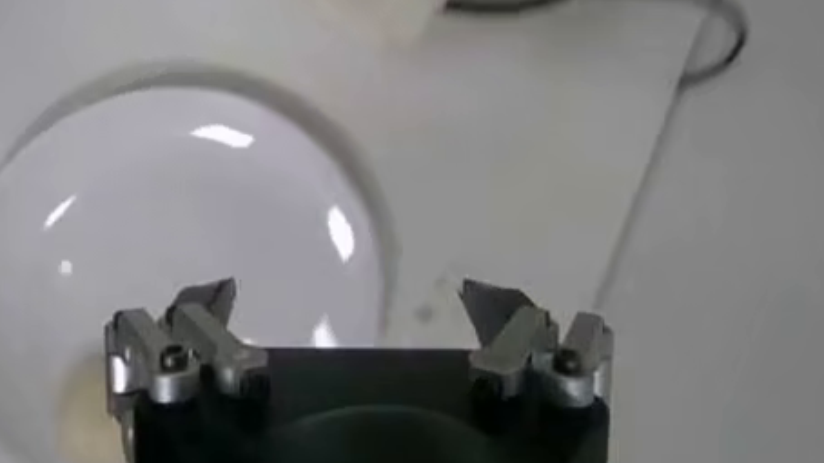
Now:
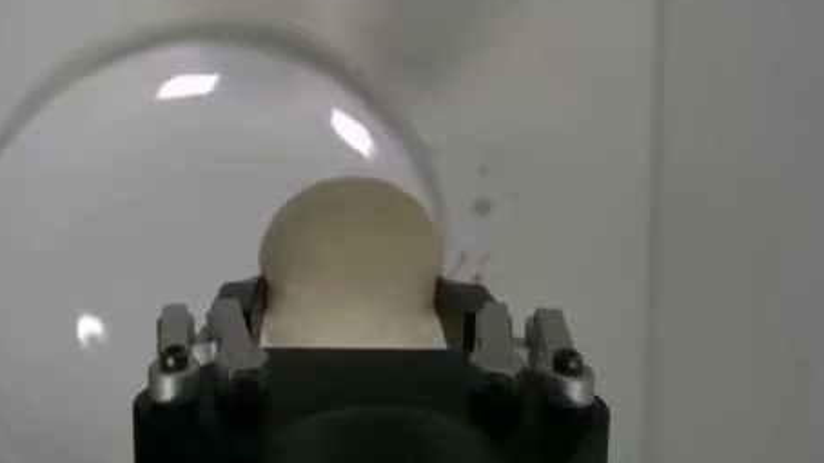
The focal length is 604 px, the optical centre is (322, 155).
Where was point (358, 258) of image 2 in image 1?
hidden
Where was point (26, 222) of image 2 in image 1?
[45, 197]
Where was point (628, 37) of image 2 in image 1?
[600, 217]
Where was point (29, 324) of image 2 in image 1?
[17, 280]
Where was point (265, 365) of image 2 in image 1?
on the gripper
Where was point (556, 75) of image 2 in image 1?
[526, 228]
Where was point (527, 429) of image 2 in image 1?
on the gripper
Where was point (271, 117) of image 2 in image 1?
[276, 180]
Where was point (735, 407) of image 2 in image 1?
out of view
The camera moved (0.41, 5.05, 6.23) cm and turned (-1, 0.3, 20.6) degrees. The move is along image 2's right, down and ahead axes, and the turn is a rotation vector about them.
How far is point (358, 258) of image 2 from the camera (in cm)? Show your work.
Match in image 1: hidden, so can't triangulate
Depth by eye: about 22.5 cm
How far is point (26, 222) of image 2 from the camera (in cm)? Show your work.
Match in image 1: (45, 197)
Lens distortion: small
Corrected for the turn = (45, 197) rotated by (1, -0.3, -20.6) degrees = (73, 282)
Shift in y = 282 - 222 = 60 px
Pixels from centre = 282 - 155 = 127 px
Depth = (focal length * move down - pixels from centre * move ahead) / shift = (604 * 5.05 - 127 * 6.23) / 60 = (3050.2 - 791.21) / 60 = 2258.99 / 60 = 37.6 cm
